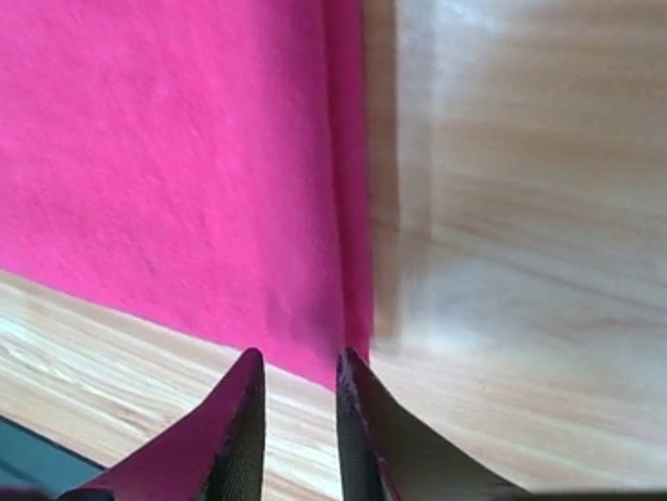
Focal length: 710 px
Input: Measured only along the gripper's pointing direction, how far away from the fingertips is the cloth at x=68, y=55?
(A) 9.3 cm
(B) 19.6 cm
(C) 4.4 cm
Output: C
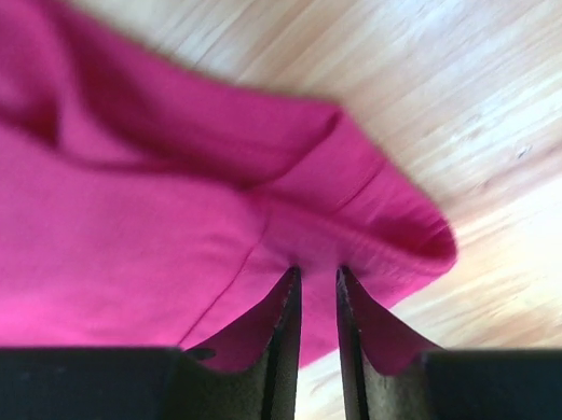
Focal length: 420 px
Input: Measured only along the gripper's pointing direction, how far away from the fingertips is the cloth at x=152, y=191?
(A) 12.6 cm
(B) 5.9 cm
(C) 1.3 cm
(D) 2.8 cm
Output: C
